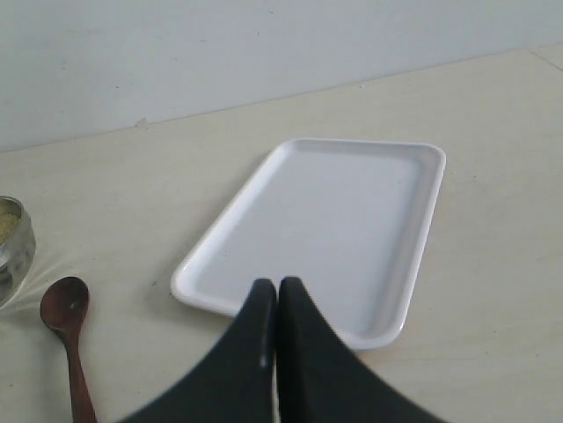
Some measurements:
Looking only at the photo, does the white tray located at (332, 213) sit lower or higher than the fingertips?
The white tray located at (332, 213) is higher in the photo.
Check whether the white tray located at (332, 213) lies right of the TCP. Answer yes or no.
yes
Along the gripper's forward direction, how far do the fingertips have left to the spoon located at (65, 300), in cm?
Around 22.4 cm to go.
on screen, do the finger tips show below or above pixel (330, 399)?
In the picture, the finger tips are above pixel (330, 399).
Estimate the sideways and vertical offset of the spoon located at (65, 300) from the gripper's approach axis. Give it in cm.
The alignment correction needed for the spoon located at (65, 300) in the tool frame is 18.3 cm left and 14.8 cm down.
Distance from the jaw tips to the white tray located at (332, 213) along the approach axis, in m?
It's 0.286 m.
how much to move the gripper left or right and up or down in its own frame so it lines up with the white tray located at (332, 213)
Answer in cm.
Move the gripper 5.6 cm right and 9.4 cm down.
